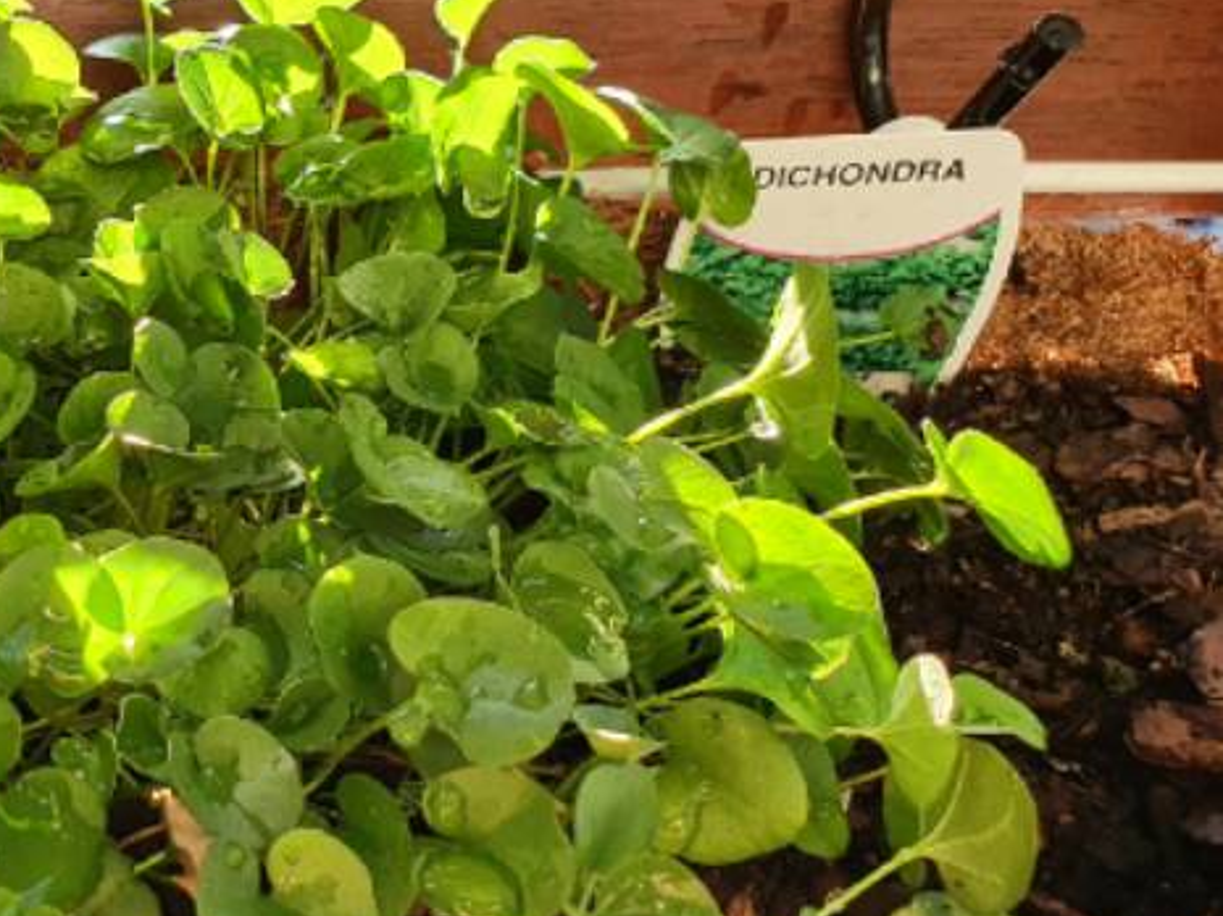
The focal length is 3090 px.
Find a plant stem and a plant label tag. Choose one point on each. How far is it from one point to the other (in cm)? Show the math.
Plant stem: at (835, 906), depth ≈ 44.7 cm
Plant label tag: at (877, 240), depth ≈ 58.0 cm
Offset in the image plane ≈ 10.8 cm
Depth offset = 58.0 − 44.7 = 13.3 cm
Total distance = √(offset in the image plane² + depth offset²) = √(10.8² + 13.3²) = 17.1 cm
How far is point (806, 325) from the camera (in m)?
0.499
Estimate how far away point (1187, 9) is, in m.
0.651
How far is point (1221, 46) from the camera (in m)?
0.656
